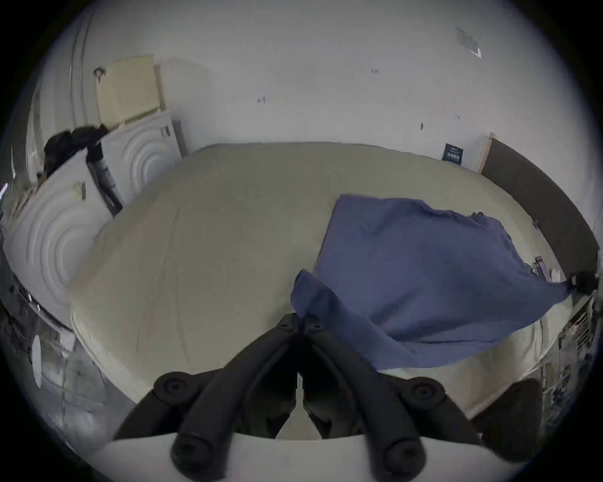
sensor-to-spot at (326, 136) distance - 92.9 cm
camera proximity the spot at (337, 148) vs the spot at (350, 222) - the spot at (350, 222)
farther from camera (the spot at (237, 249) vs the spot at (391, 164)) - the spot at (391, 164)
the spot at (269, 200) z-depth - 42.7 cm
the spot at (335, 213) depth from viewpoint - 36.8 cm
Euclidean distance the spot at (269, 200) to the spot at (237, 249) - 16.5 cm
